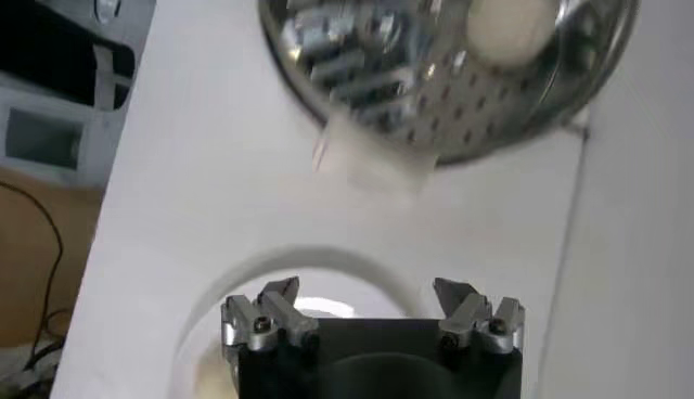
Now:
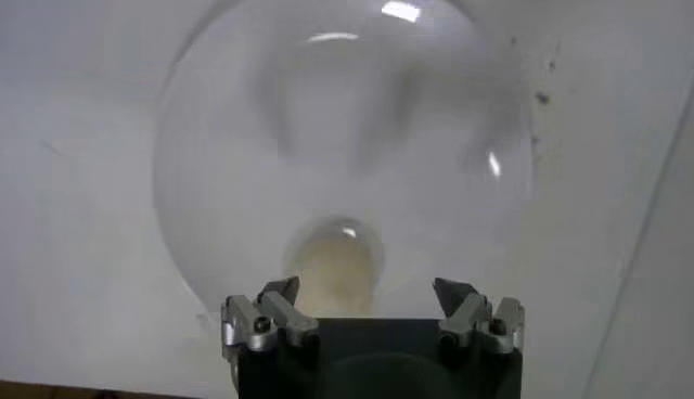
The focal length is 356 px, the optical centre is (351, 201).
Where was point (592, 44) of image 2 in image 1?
[490, 268]
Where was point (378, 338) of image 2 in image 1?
on the gripper
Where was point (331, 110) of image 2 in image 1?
hidden
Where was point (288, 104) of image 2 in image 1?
hidden
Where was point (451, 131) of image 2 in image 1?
hidden
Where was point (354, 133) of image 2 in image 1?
hidden
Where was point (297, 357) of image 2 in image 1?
on the gripper
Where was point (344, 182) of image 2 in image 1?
hidden
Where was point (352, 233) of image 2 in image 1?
out of view
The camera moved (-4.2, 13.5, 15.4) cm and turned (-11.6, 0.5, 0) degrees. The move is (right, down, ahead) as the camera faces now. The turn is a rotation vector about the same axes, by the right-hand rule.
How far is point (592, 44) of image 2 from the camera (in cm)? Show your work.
In image 1: (490, 268)
Lens distortion: small
Corrected for the turn = (490, 268) rotated by (11.6, -0.5, 0) degrees = (484, 195)
Shift in y = 195 − 44 = 151 px
Pixels from centre = 195 − 201 = -6 px
Depth = (focal length × move down − pixels from centre × move ahead) / shift = (356 × 13.5 − (-6) × 15.4) / 151 = (4806 − (-92.4)) / 151 = 4898.4 / 151 = 32.4 cm
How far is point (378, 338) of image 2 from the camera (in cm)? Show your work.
In image 1: it moves with the camera, so can't triangulate
Depth by eye ≈ 15.2 cm
